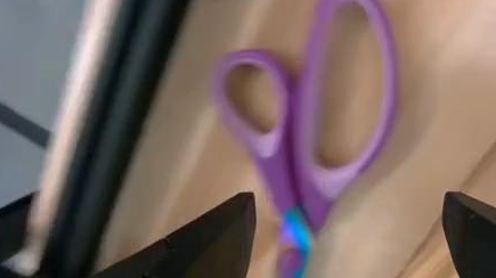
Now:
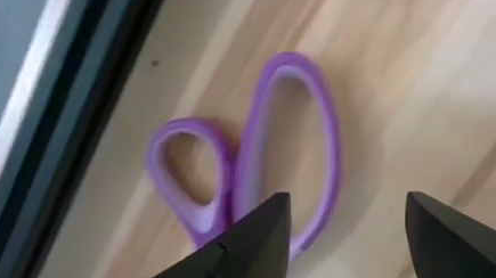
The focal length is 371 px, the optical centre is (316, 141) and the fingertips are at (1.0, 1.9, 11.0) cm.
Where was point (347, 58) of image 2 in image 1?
out of view
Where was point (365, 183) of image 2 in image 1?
[421, 110]
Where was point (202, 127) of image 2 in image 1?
[263, 57]
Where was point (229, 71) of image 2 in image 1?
out of view
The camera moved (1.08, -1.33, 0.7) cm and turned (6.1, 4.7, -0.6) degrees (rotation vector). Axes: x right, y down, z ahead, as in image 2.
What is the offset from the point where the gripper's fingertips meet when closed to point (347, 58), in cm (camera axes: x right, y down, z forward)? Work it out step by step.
In image 1: out of view, so can't triangulate
Estimated depth: about 13.5 cm
Right of the camera = (x - centre x) * depth / focal length = (347 - 316) * 13.5 / 371 = 1.1 cm
Down from the camera = (y - centre y) * depth / focal length = (58 - 141) * 13.5 / 371 = -3.0 cm
From the fingertips = (right, down, depth) - fingertips = (1.1, -3.0, 13.5) - (1.0, 1.9, 11.0) = (0.1, -4.9, 2.5) cm
Between the fingers? no
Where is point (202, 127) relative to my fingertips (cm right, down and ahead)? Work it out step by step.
In image 1: (263, 57)
Lens distortion: small
Corrected for the turn = (263, 57) rotated by (-6.1, -4.7, 0.6) degrees = (233, 96)
Parallax in x = 233 - 202 = 31 px
Pixels from centre = 233 - 316 = -83 px
Depth = (focal length * move right - pixels from centre * move ahead) / parallax = (371 * 1.08 - (-83) * 0.7) / 31 = (400.68 - (-58.1)) / 31 = 458.78 / 31 = 14.8 cm
Right of the camera = (x - centre x) * depth / focal length = (202 - 316) * 14.8 / 371 = -4.5 cm
Down from the camera = (y - centre y) * depth / focal length = (127 - 141) * 14.8 / 371 = -0.6 cm
From the fingertips = (right, down, depth) - fingertips = (-4.5, -0.6, 14.8) - (1.0, 1.9, 11.0) = (-5.5, -2.5, 3.8) cm
Between the fingers? no
